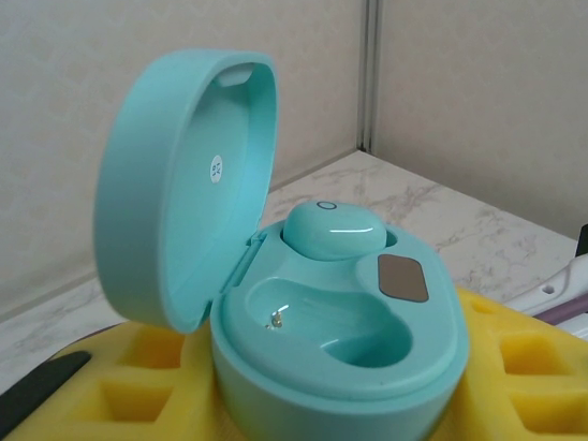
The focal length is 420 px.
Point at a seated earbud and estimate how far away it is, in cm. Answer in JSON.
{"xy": [325, 231], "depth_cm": 7.9}
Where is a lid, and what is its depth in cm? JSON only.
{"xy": [190, 156], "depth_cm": 6.8}
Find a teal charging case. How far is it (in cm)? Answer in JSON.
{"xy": [333, 309], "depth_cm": 6.8}
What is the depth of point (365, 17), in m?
0.917
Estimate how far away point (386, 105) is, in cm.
100.9
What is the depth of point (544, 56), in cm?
72.5
